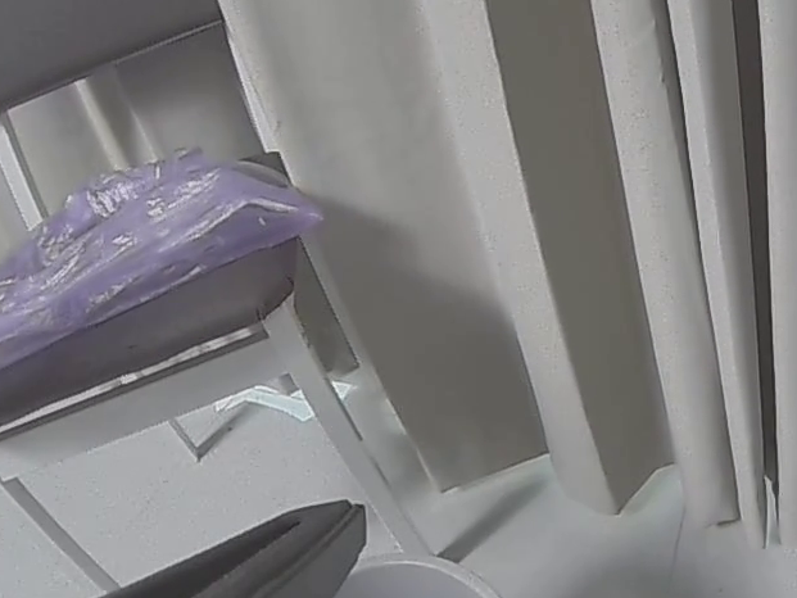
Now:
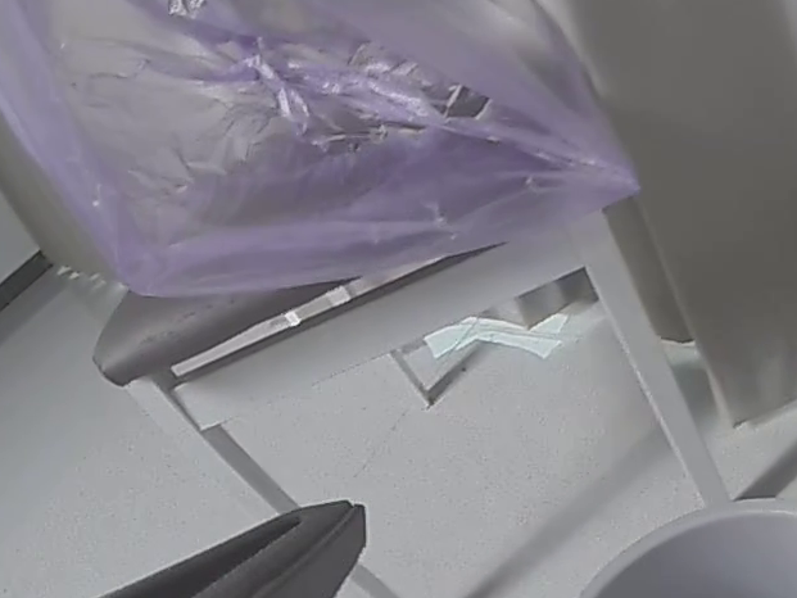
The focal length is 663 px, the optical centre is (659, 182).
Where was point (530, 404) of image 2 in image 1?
[284, 465]
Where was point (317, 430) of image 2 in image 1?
[100, 482]
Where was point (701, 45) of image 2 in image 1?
[394, 201]
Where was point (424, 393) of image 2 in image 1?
[193, 450]
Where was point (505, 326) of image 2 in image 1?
[271, 393]
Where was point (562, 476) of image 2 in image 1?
hidden
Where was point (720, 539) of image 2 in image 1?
[391, 583]
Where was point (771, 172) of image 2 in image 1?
[456, 296]
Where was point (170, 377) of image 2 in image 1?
out of view
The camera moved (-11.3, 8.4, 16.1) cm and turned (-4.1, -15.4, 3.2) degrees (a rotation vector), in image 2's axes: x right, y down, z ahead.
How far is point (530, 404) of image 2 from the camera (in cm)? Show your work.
Same point in image 1: (284, 465)
Lens distortion: too large to triangulate
Depth: about 83.4 cm
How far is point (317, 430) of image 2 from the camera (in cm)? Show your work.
Same point in image 1: (100, 482)
Lens distortion: too large to triangulate
Depth: about 90.6 cm
